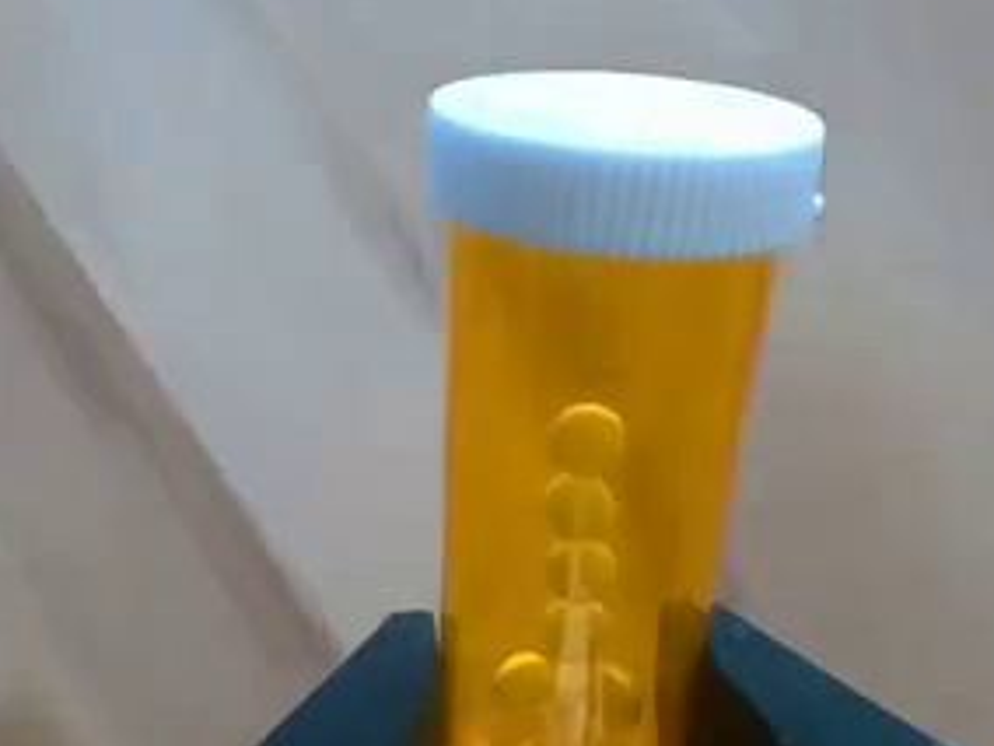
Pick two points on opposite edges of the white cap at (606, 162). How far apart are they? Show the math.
Real size ≈ 2.8 cm
Edges: (424, 150), (818, 178)
Size in pixels = √((818 - 424)² + (178 - 150)²) = 395 px
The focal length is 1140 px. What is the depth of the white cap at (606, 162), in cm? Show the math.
Depth = focal length × real size / size in pixels = 1140 × 2.8 / 395 = 8.1 cm
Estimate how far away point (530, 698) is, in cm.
9.1
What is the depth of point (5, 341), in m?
0.172
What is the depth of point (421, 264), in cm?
15.5
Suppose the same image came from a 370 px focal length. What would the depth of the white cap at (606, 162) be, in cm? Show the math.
Depth = focal length × real size / size in pixels = 370 × 2.8 / 395 = 2.6 cm
